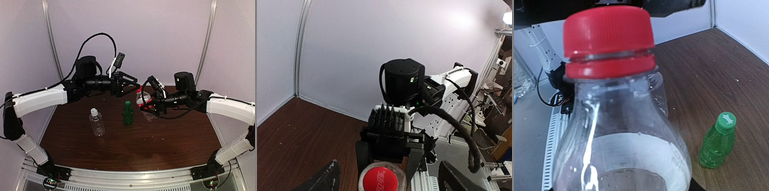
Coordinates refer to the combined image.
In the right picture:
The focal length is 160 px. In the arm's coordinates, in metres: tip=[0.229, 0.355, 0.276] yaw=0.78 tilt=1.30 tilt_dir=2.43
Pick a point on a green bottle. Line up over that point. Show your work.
Green bottle: at (717, 142)
Where the gripper would land: (625, 169)
Error right in the picture ≈ 0.114 m
Error up in the picture ≈ 0.066 m
Picture right, in the arm's axes = (cos(yaw), sin(yaw)) = (cos(0.78), sin(0.78)) = (0.711, 0.703)
Picture up, in the arm's axes = (-sin(yaw), cos(yaw)) = (-0.703, 0.711)
Move = error right · picture right + error up · picture up = 0.114 · (0.711, 0.703) + 0.066 · (-0.703, 0.711) = (0.035, 0.127) m
Target = tip + move = (0.229, 0.355) + (0.035, 0.127) = (0.264, 0.482) m
Distance to move = √(0.035² + 0.127²) = 0.132 m
Lined up already (within 0.02 m)? 0.132 ≥ 0.02, so no
